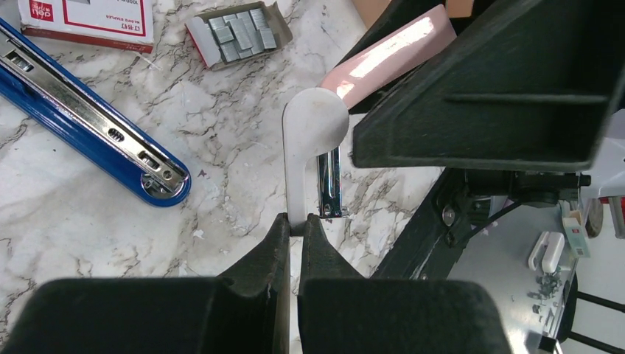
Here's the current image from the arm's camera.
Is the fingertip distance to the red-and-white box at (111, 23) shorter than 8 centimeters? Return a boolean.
false
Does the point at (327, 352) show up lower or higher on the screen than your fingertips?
lower
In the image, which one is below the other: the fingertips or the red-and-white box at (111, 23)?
the fingertips
